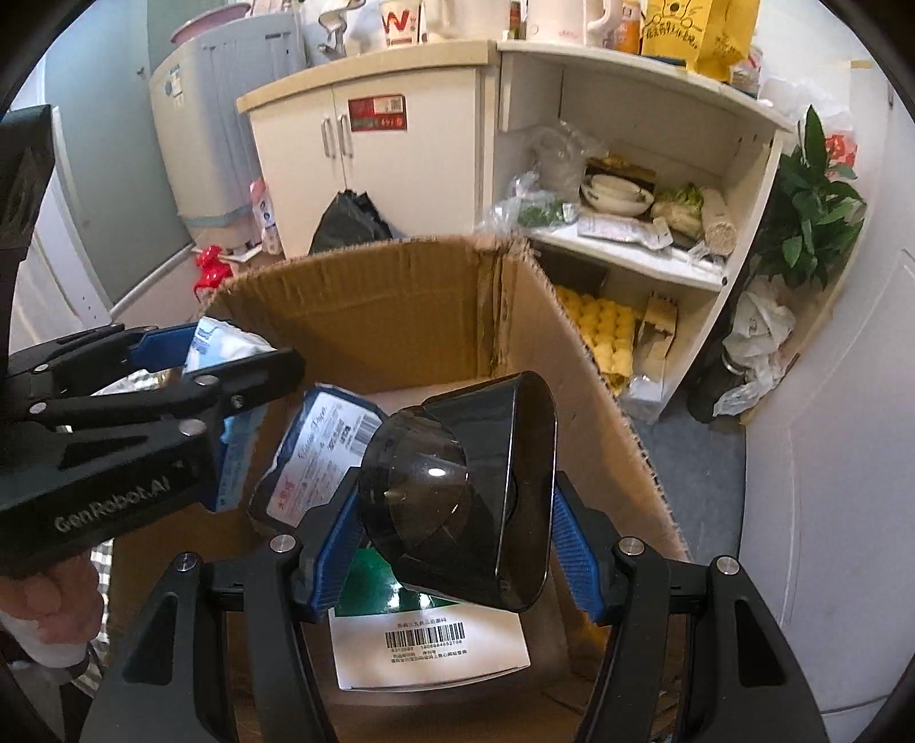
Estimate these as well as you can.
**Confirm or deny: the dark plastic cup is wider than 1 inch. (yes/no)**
yes

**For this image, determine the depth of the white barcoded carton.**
about 5.0 inches

